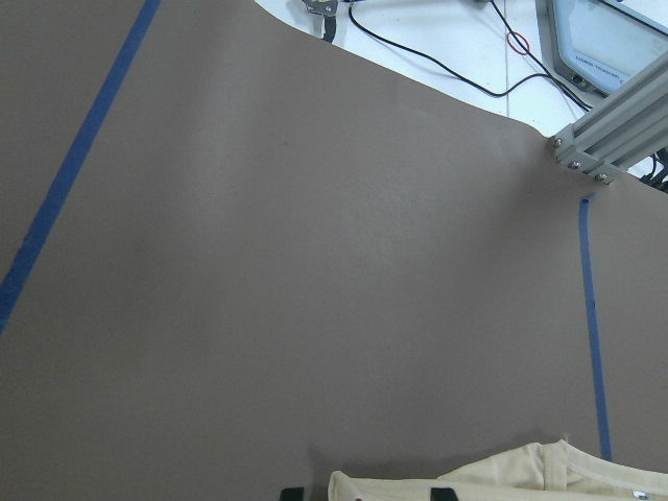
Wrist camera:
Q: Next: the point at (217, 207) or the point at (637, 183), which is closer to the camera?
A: the point at (217, 207)
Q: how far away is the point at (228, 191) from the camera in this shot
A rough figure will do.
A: approximately 32 cm
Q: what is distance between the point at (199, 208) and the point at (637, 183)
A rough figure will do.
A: approximately 44 cm
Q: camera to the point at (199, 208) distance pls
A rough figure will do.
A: approximately 31 cm
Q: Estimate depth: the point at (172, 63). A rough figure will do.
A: approximately 34 cm
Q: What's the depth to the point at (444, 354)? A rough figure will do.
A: approximately 33 cm
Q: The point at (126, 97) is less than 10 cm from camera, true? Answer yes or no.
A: no
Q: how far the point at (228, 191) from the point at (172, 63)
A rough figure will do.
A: approximately 11 cm
